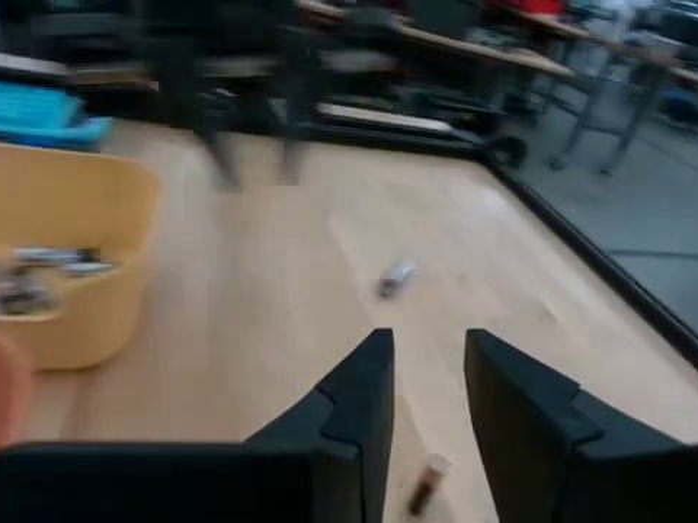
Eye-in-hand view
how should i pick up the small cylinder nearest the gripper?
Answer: line the fingers up across its sides and close gently so it doesn't roll away.
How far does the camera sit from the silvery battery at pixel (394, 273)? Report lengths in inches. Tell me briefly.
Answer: I'd estimate 16 inches.
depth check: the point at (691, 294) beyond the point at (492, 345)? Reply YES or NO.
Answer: YES.
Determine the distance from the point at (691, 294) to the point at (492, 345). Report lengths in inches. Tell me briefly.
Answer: Straight line: 104 inches.
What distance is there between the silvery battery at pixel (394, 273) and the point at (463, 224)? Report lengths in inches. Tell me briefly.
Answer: Around 7 inches, point to point.
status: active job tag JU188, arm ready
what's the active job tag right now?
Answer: the active job tag is JU188.
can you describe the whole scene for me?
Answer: a black two-fingered gripper is open over a pale wooden table, with two small cylindrical objects lying on it. on the left there's a yellow-orange bin with some small silvery items inside, plus part of a reddish object and something blue behind. the background is a blurry workshop-like room with desks and a grey floor.
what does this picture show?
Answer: it's a gripper's view of a wooden tabletop with a couple of small cylinders on it and a yellow-orange bin of small items to the left.
